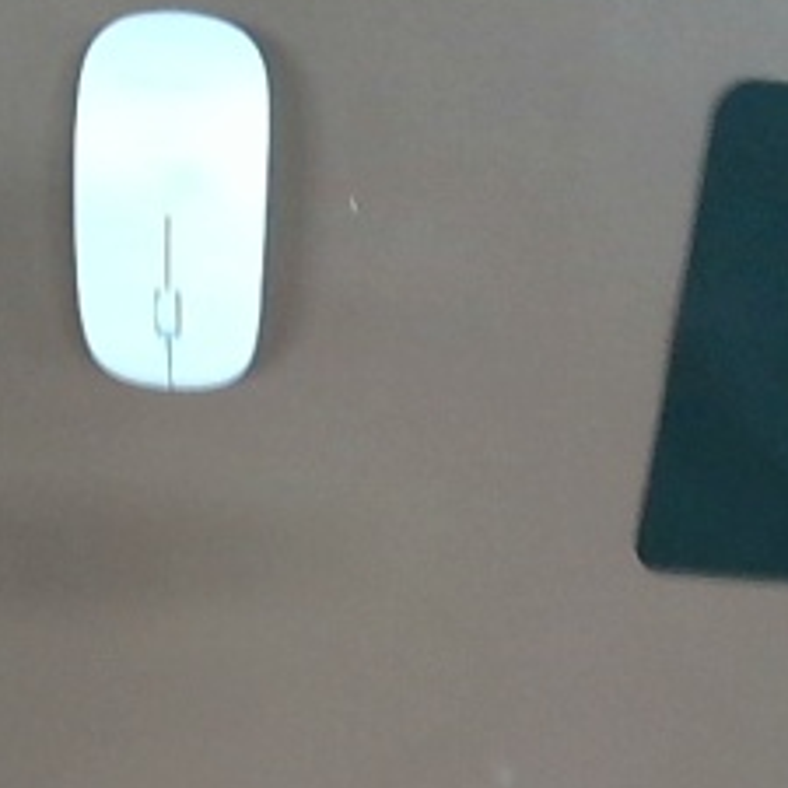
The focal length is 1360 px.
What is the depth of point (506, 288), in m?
0.436
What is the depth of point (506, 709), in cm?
49.5
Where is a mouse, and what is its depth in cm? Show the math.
Pixel: (169, 99)
Edges: (171, 12), (171, 390)
Size in pixels = 390 - 12 = 378 px
Real size ≈ 11.4 cm
Depth = focal length * real size / size in pixels = 1360 * 11.4 / 378 = 41.0 cm
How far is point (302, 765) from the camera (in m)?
0.506
